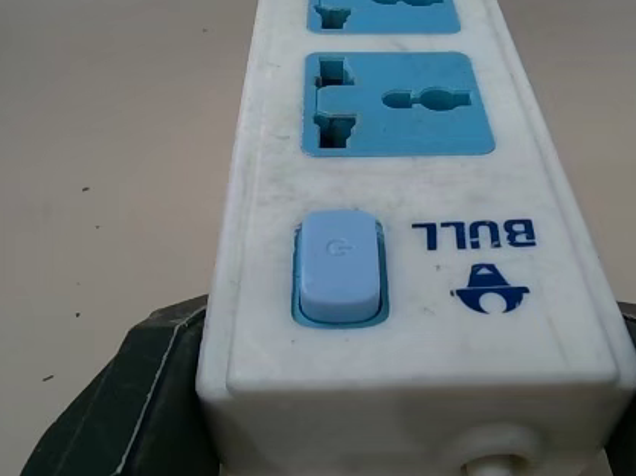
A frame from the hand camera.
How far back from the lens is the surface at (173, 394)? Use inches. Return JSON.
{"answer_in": 2.7}
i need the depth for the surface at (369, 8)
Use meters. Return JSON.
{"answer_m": 0.129}
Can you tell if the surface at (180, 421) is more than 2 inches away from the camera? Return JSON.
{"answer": true}
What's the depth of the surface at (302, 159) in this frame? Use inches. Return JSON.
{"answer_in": 3.8}
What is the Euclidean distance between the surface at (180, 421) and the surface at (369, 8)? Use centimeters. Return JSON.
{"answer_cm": 9.6}
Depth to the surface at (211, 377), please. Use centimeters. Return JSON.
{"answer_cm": 7.0}
